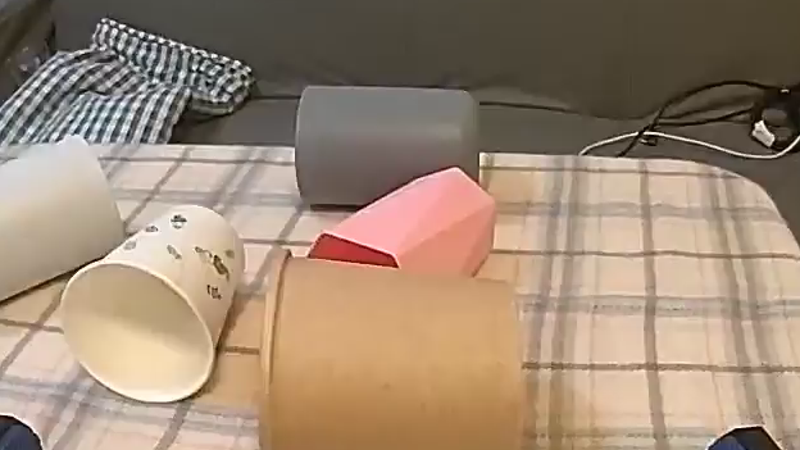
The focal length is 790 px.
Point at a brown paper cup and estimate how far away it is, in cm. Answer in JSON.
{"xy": [387, 375], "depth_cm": 25.1}
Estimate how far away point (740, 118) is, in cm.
97.6
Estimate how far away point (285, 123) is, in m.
1.052
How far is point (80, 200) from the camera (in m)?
0.400
